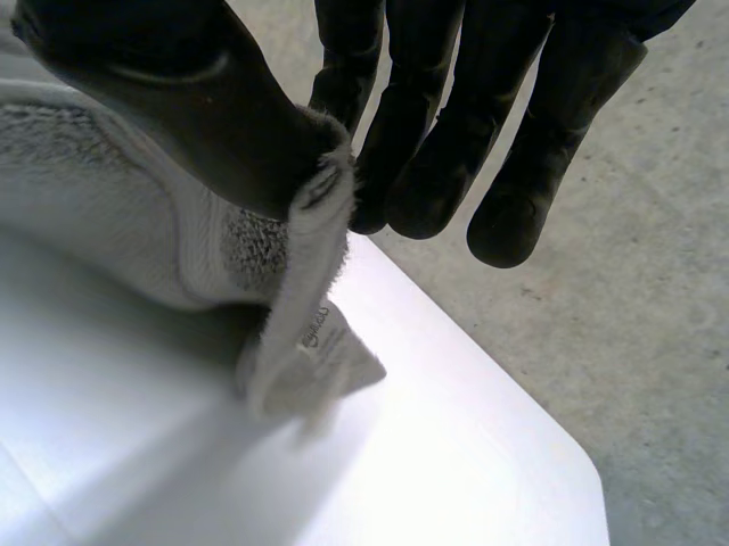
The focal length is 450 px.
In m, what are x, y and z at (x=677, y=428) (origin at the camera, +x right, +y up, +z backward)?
(0.412, -0.207, -0.578)

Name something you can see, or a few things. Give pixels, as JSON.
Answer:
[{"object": "small label", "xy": [325, 337]}]

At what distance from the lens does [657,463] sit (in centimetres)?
59.3

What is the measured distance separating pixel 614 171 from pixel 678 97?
0.102m

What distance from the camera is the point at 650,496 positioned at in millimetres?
604

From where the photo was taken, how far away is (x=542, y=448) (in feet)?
1.837

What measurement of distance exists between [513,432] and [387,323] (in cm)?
20.3

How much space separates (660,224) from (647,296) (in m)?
0.091

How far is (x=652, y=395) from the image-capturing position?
582 mm

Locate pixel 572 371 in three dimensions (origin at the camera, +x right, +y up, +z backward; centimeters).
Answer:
(29.3, -14.1, -61.7)

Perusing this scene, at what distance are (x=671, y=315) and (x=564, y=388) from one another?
0.165m

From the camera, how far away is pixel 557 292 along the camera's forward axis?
607 millimetres

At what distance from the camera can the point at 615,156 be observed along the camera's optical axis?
1.808ft

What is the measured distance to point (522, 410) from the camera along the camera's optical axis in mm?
602

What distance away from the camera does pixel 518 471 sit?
0.501 metres
